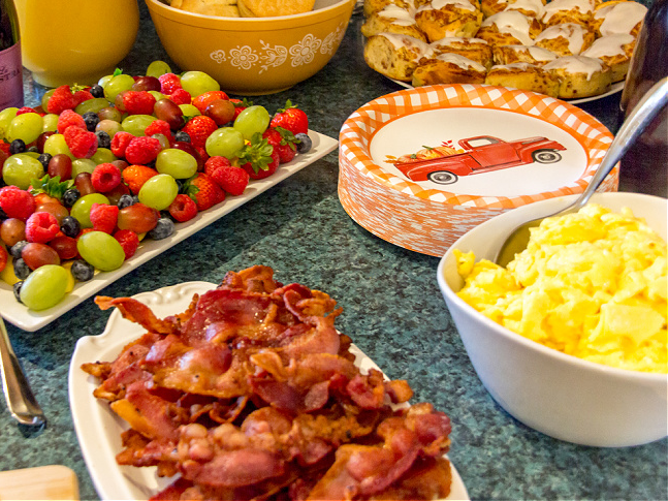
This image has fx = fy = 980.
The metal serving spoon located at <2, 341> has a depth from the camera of 65.6 centimetres.
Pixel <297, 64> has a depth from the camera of 97.0 centimetres.
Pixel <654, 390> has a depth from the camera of 55.0 centimetres.
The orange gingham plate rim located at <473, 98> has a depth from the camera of 88.9 centimetres.
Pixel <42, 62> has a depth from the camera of 96.6 centimetres.
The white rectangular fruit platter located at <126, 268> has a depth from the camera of 72.0 centimetres.
